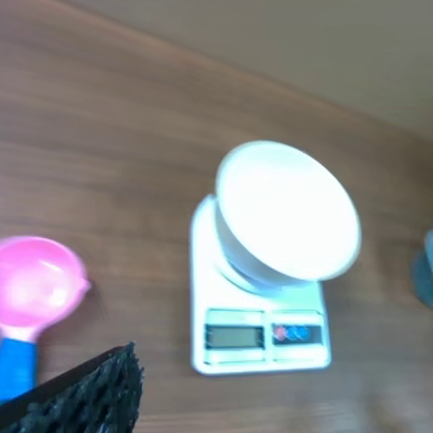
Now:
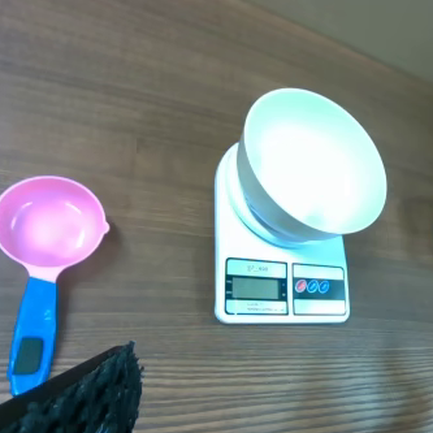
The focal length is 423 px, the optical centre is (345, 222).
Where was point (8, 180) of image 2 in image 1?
out of view
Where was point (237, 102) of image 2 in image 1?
[209, 154]
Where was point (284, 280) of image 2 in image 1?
[262, 328]
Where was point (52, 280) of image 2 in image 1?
[27, 339]
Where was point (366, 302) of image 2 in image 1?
[345, 345]
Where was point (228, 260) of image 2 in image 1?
[207, 311]
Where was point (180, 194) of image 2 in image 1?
[156, 247]
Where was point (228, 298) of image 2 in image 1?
[206, 349]
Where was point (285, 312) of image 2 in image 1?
[264, 360]
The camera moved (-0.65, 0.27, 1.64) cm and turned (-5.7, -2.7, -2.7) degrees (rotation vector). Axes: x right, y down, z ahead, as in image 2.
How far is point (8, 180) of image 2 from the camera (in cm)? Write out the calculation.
Same point in image 1: out of view, so can't triangulate
Estimated depth ≈ 35.1 cm
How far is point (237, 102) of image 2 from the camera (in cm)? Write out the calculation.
Same point in image 1: (209, 154)
Lens distortion: small
Corrected for the turn = (209, 154) rotated by (5.7, 2.7, 2.7) degrees = (232, 105)
Disparity in x = 232 − 237 = -5 px, too small to triangulate
Estimated depth ≈ 52.9 cm
